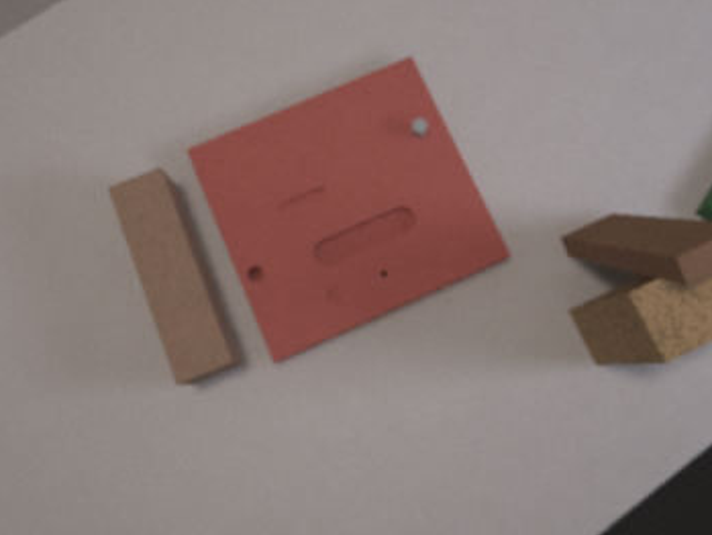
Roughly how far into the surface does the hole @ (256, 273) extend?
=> about 1.3 cm
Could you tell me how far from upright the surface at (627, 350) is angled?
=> about 0°
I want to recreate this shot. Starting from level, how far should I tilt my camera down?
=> about 82°
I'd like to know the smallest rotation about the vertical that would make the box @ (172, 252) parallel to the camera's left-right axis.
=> about 67°
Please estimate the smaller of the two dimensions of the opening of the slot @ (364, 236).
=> about 1.8 cm
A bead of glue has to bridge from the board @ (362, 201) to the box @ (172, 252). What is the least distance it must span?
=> about 1.7 cm
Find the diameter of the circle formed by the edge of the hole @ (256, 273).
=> about 1.1 cm
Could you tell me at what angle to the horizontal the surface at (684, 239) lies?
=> about 73°
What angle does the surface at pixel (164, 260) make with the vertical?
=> about 90°
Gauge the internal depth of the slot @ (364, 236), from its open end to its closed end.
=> about 0.7 cm
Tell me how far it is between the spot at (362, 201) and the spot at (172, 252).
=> about 13.3 cm
